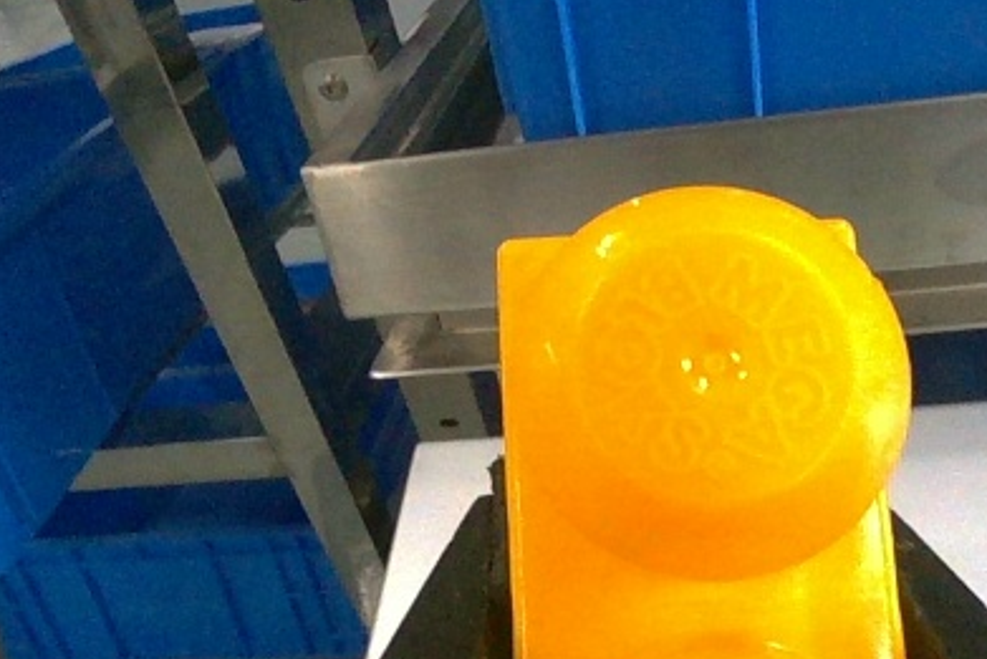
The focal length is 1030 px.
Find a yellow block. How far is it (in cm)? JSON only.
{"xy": [708, 357], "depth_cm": 6.9}
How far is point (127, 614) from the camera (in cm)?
96.8
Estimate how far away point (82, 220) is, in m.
0.645
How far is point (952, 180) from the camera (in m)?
0.371
